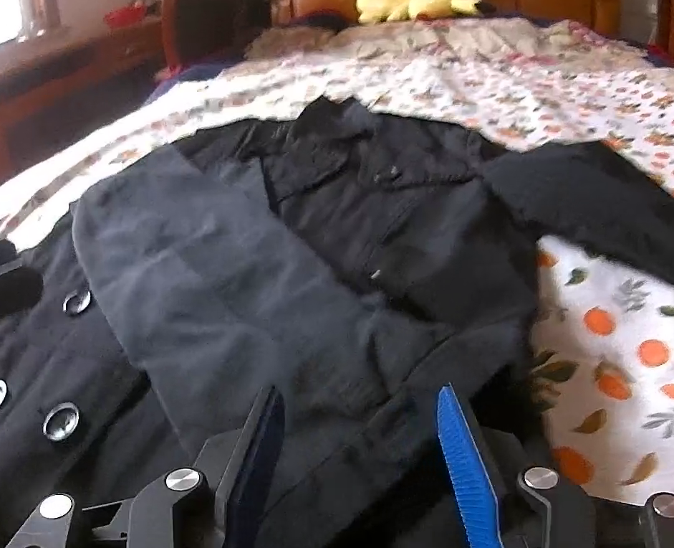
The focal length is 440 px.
Input: What is the true 3D distance from the point at (22,289) to the point at (669,38)?
Output: 175.7cm
Input: distance camera the point at (530,435)
Output: 14.0cm
Input: Is the point at (669,38) nearer to the camera than the point at (22,289), or the other way round?
Output: the point at (22,289)
Input: Give an estimate of the distance between the point at (586,252) and the point at (258,371).
Output: 24.1cm
Input: Any idea how far the point at (130,3) is from the point at (564,466)?
Output: 264.0cm
Input: Does the point at (258,371) lie beyond 7cm of the camera?
Output: yes
Input: From this vantage point, how far off is the point at (564,466)?
Output: 14.9cm
Input: I need to know which of the point at (586,252) and the point at (130,3) is farther from the camera.
Output: the point at (130,3)
